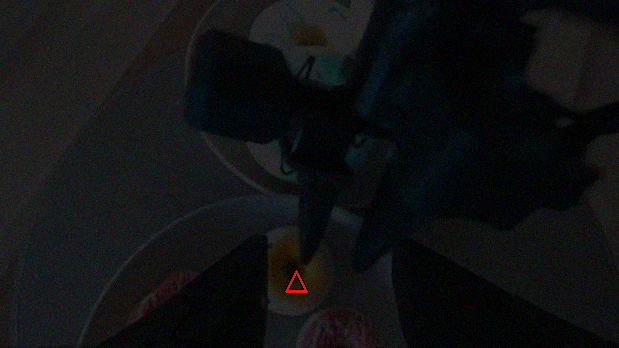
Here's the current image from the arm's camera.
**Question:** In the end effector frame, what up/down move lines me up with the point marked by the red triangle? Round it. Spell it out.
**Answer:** down: eight centimetres

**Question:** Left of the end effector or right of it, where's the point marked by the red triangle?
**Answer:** left

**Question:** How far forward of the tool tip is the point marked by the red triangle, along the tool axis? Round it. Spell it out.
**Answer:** twelve centimetres

